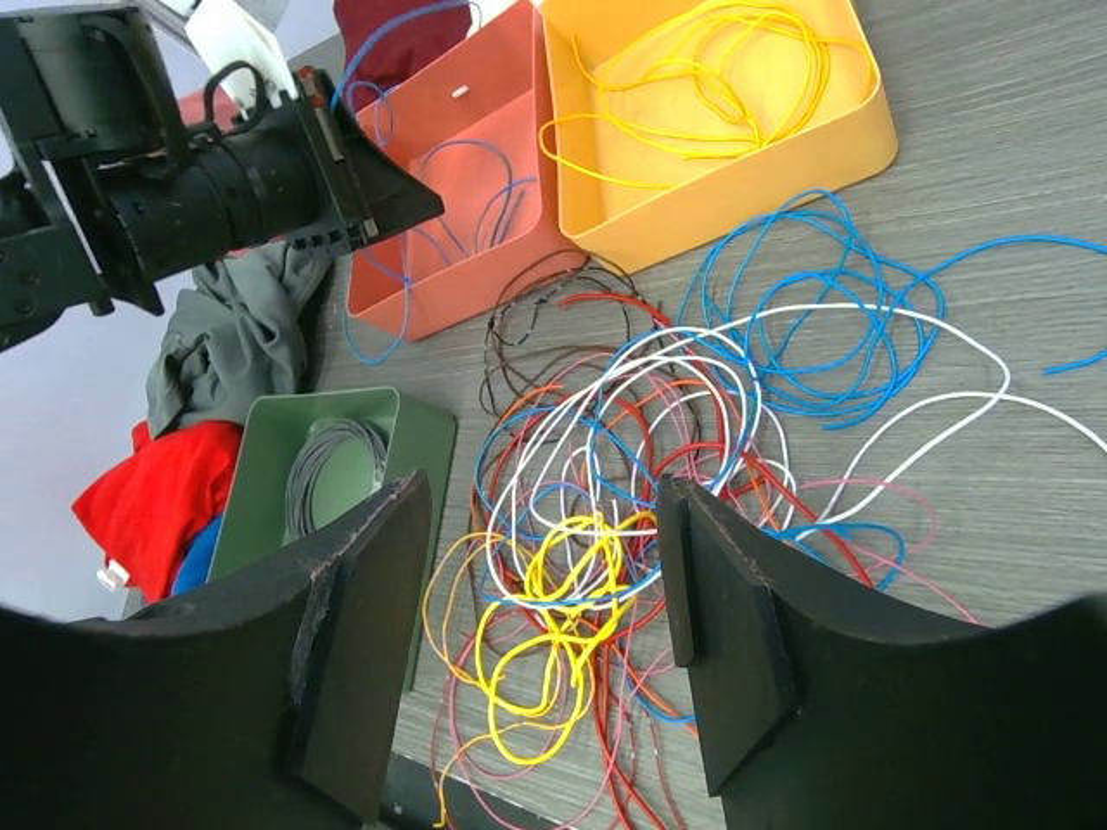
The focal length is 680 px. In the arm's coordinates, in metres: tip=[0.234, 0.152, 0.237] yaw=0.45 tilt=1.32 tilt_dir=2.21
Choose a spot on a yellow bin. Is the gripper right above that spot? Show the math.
Yellow bin: pixel (635, 225)
Where the gripper would land: (827, 599)
Error right in the image ≈ -0.063 m
Error up in the image ≈ 0.206 m
Image right, in the arm's axes = (cos(yaw), sin(yaw)) = (cos(0.45), sin(0.45)) = (0.900, 0.435)
Image up, in the arm's axes = (-sin(yaw), cos(yaw)) = (-0.435, 0.900)
Move = error right * image right + error up * image up = -0.063 * (0.900, 0.435) + 0.206 * (-0.435, 0.900) = (-0.146, 0.158) m
Target = tip + move = (0.234, 0.152) + (-0.146, 0.158) = (0.088, 0.310) m
Length of the move = sqrt((-0.146)^2 + 0.158^2) = 0.215 m
Lined up (within 0.02 m)? 0.215 >= 0.02, so no
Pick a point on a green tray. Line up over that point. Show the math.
Green tray: pixel (421, 433)
Where the gripper would land: (827, 599)
Error right in the image ≈ -0.237 m
Error up in the image ≈ 0.119 m
Image right, in the arm's axes = (cos(yaw), sin(yaw)) = (cos(0.45), sin(0.45)) = (0.900, 0.435)
Image up, in the arm's axes = (-sin(yaw), cos(yaw)) = (-0.435, 0.900)
Move = error right * image right + error up * image up = -0.237 * (0.900, 0.435) + 0.119 * (-0.435, 0.900) = (-0.265, 0.004) m
Target = tip + move = (0.234, 0.152) + (-0.265, 0.004) = (-0.031, 0.156) m
Length of the move = sqrt((-0.265)^2 + 0.004^2) = 0.265 m
Lined up before moving (within 0.02 m)? 0.265 >= 0.02, so no
